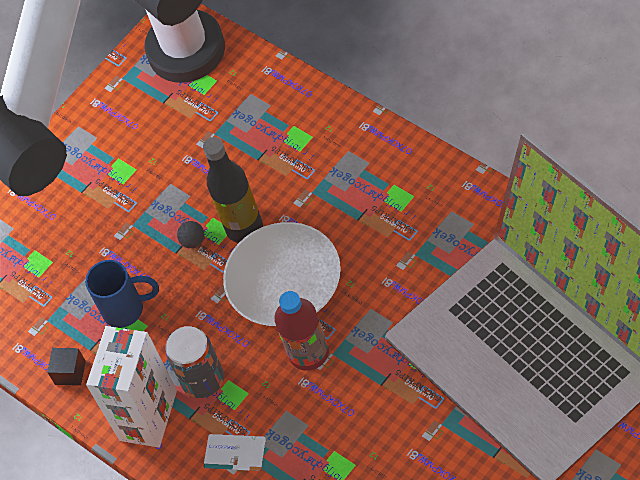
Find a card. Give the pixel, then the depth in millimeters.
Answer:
[234,452], 2886 millimeters

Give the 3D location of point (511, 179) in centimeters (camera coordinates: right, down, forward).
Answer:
(27.9, -8.8, 289.4)

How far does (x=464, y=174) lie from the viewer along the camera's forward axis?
120.59 inches

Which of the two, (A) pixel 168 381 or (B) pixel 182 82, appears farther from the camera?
(B) pixel 182 82

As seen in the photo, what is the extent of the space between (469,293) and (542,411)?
0.730 ft

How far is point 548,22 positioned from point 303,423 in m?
1.533

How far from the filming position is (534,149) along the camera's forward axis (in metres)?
2.827

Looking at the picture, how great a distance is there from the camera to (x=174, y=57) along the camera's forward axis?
3.225 metres

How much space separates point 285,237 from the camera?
9.954 ft

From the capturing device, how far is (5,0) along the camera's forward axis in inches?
174.06

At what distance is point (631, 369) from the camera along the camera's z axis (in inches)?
111.67

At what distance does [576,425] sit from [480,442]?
13.9 cm

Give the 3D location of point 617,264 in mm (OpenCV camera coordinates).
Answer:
(418, 34, 2789)

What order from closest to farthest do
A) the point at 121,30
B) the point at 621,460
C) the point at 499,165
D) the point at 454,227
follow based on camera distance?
the point at 621,460 < the point at 454,227 < the point at 499,165 < the point at 121,30

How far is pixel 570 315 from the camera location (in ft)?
9.502

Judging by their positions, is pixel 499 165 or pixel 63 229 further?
pixel 499 165

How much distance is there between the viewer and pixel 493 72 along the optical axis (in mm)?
4106

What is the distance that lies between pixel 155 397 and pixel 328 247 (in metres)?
0.358

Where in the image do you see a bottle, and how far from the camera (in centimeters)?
[301,332], 283.8 centimeters
